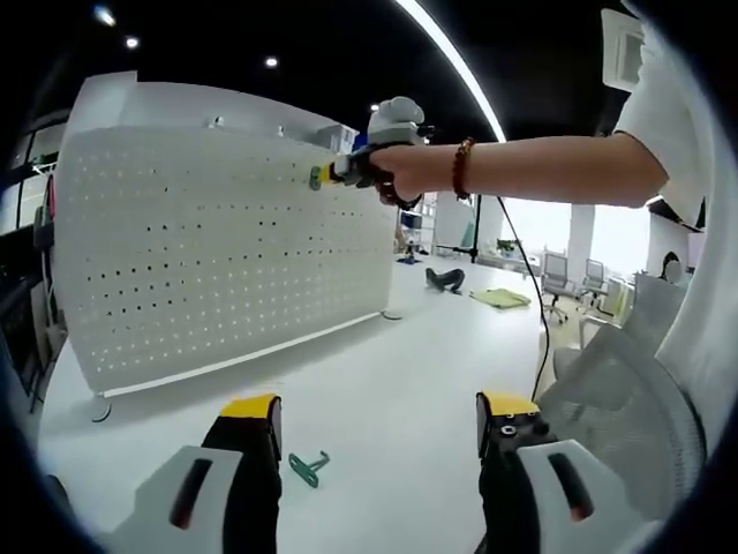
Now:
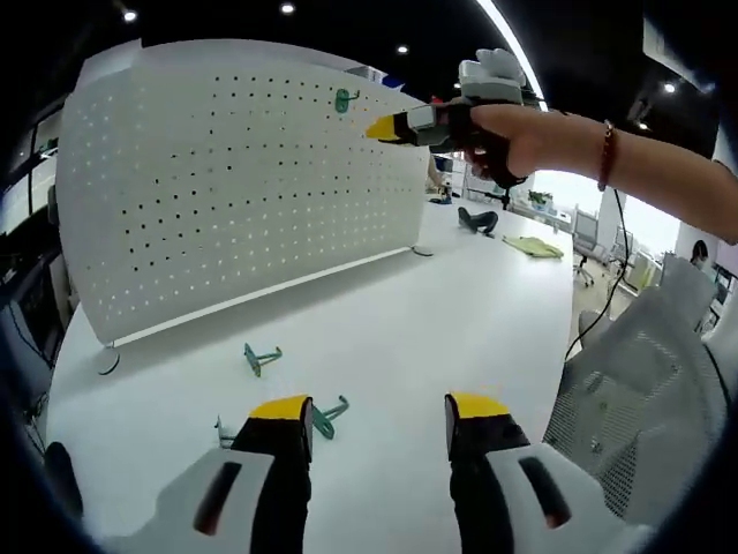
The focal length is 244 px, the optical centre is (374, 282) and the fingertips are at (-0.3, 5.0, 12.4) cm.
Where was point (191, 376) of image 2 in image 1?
[181, 432]
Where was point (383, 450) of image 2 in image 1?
[364, 497]
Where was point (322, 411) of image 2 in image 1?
[307, 464]
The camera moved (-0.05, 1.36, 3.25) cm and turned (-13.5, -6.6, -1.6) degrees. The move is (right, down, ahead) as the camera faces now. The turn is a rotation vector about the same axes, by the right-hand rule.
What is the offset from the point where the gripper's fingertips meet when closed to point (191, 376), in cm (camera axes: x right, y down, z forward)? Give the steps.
Same point in image 1: (181, 432)
Lens distortion: too large to triangulate
Depth ≈ 20.4 cm
Right of the camera ≈ -20.7 cm
Down from the camera ≈ 10.7 cm
From the fingertips = (right, down, depth) - fingertips = (-20.7, 10.7, 20.4) - (-0.3, 5.0, 12.4) = (-20.4, 5.7, 8.0) cm
Between the fingers? no
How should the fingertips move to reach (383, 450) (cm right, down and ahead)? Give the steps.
Same point in image 1: (364, 497)
Lens distortion: too large to triangulate
Depth ≈ 17.3 cm
Right of the camera ≈ 0.8 cm
Down from the camera ≈ 14.4 cm
From the fingertips = (right, down, depth) - fingertips = (0.8, 14.4, 17.3) - (-0.3, 5.0, 12.4) = (1.1, 9.4, 4.9) cm
Between the fingers? no
